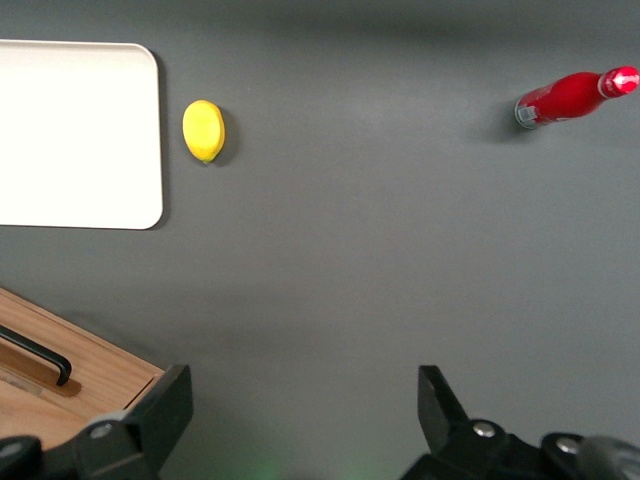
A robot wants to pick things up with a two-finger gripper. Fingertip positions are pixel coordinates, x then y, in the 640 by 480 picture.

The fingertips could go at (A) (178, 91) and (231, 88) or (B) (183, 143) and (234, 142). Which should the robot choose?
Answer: B

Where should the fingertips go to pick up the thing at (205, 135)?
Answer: [[181, 132], [235, 127]]

